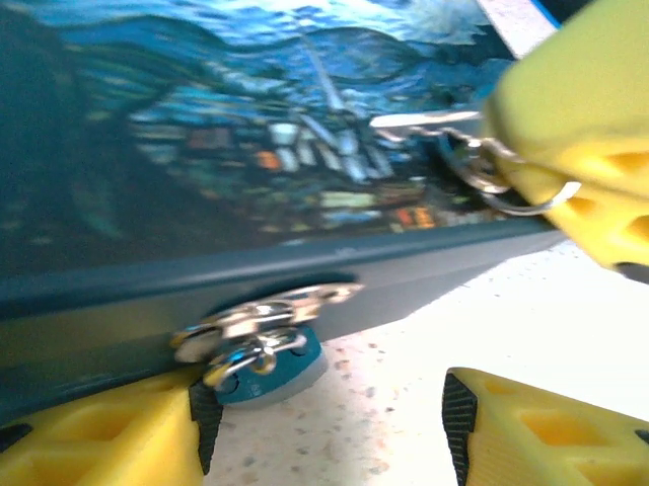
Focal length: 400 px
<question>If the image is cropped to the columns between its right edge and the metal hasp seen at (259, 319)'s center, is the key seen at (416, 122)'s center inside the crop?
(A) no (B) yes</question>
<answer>(B) yes</answer>
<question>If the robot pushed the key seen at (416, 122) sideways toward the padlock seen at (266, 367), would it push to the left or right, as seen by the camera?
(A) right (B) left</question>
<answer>(B) left</answer>
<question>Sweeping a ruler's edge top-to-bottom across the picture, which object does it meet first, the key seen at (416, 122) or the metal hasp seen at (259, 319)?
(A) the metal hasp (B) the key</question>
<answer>(B) the key</answer>
